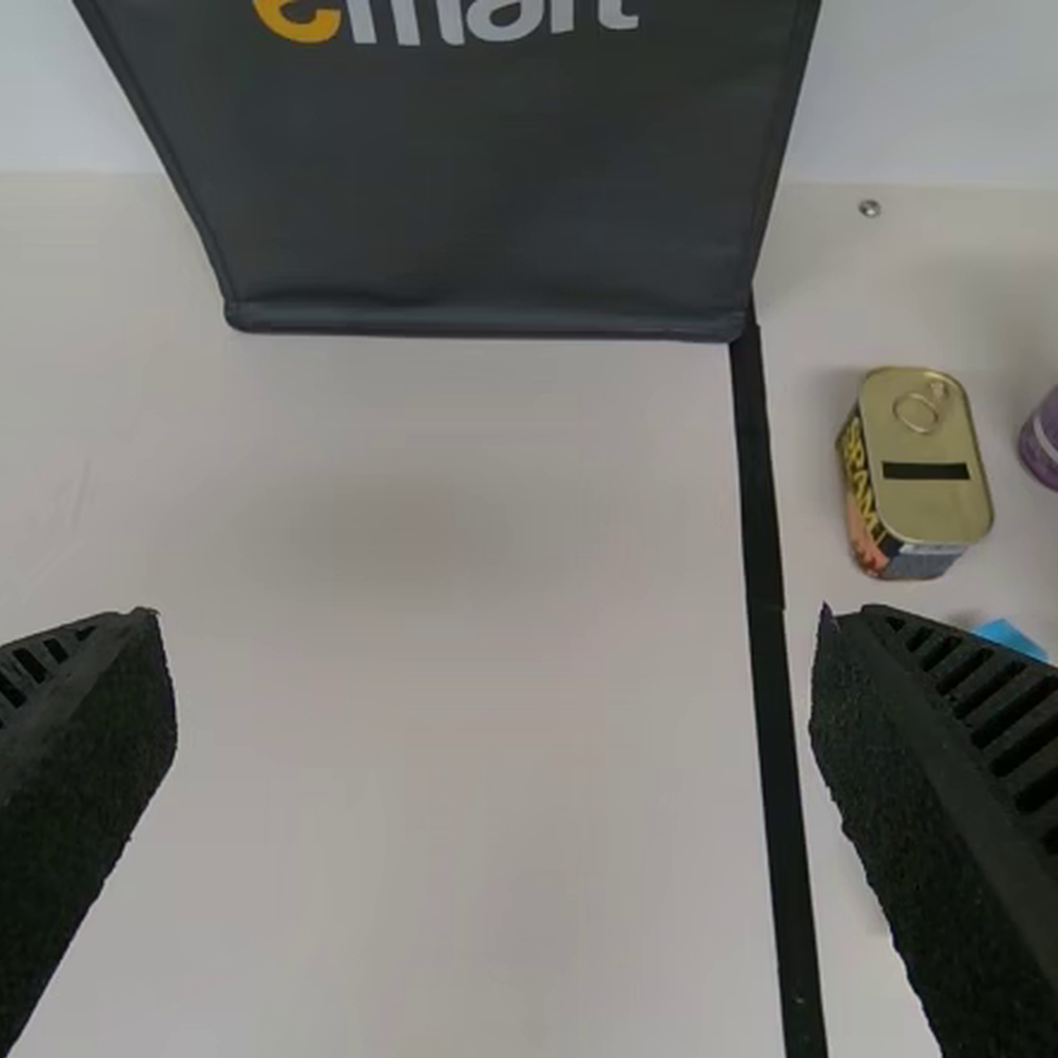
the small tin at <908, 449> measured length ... 110mm
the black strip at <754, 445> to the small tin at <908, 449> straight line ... 85mm
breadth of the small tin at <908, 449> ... 63mm
